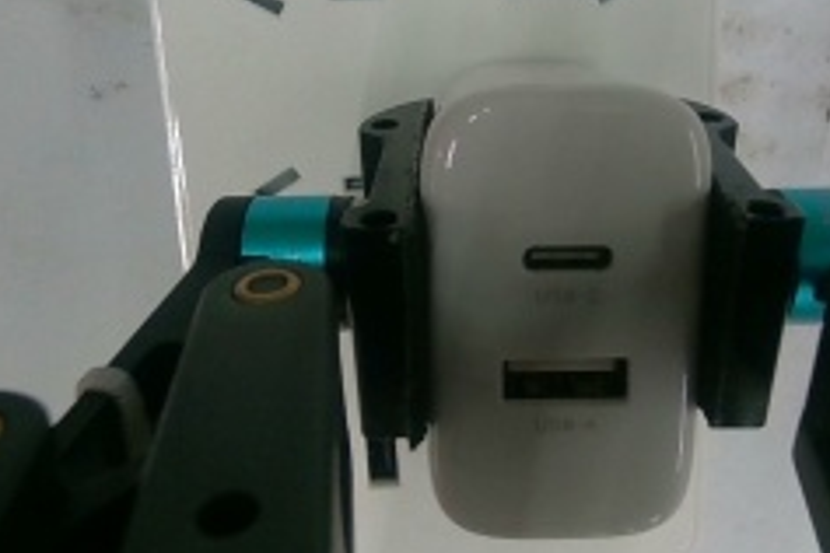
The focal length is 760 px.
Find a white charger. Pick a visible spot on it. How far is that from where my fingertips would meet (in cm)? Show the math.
Where the fingertips would meet: pixel (538, 250), depth ≈ 11.2 cm
White charger: pixel (565, 180), depth ≈ 8.8 cm
Forward = object depth - fingertip depth = 8.8 - 11.2 = -2.4 cm
Right of the fingertips ≈ 0.1 cm
Down from the fingertips ≈ -0.9 cm
Straight-line distance = sqrt(forward^2 + right^2 + down^2) = sqrt((-2.4)^2 + 0.1^2 + (-0.9)^2) = 2.6 cm
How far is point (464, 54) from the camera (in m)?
0.114
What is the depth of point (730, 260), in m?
0.085
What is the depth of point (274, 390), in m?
0.062
